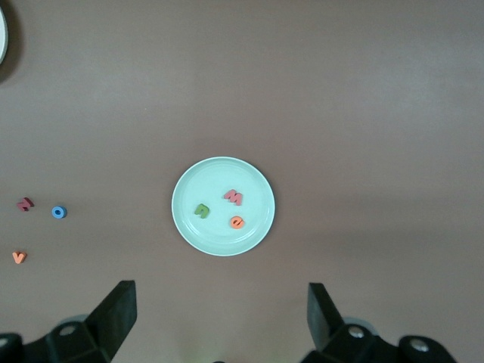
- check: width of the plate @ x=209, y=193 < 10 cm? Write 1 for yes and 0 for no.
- 0
